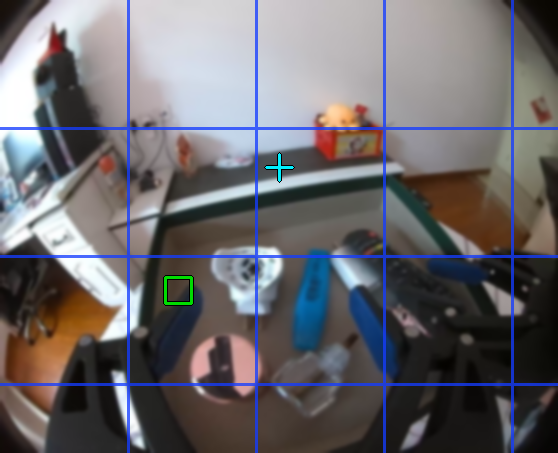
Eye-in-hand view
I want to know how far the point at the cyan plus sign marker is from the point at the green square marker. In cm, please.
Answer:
roughly 88.2 cm
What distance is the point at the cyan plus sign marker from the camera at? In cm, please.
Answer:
roughly 99.9 cm
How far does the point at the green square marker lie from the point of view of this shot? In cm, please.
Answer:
roughly 20.4 cm
